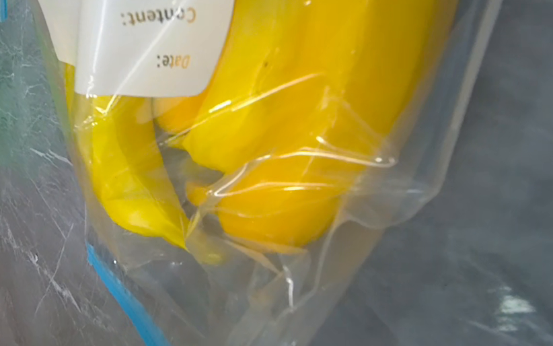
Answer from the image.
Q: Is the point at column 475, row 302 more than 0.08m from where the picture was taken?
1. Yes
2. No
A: 1
